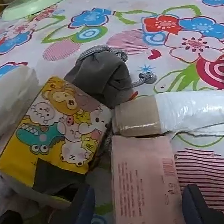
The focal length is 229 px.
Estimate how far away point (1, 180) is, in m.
0.12
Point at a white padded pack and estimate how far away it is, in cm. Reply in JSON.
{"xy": [195, 113], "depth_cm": 15.2}
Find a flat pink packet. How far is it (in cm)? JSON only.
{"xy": [149, 205], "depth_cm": 11.8}
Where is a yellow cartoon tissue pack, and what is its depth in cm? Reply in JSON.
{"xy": [56, 135], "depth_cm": 12.7}
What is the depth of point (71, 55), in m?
0.25
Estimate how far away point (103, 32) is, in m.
0.28
